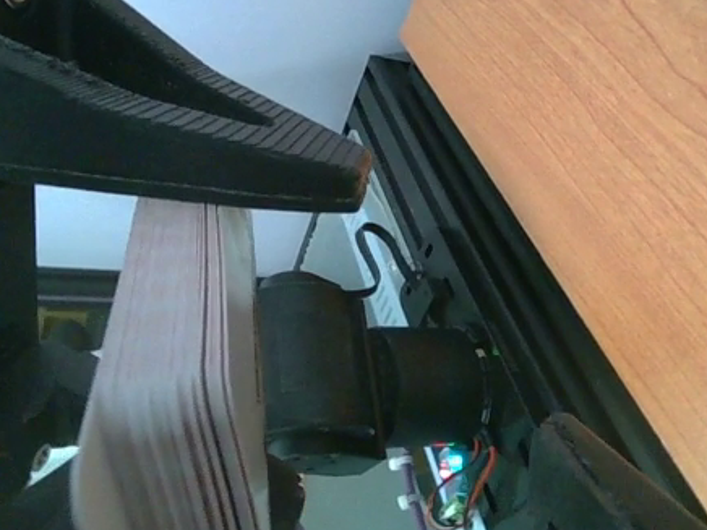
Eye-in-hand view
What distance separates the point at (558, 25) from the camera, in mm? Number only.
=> 308
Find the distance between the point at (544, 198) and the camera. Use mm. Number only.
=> 313
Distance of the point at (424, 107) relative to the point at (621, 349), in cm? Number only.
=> 25.7
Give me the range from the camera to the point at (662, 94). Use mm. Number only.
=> 249
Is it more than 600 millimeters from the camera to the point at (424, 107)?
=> no
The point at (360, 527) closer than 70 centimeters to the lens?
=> yes
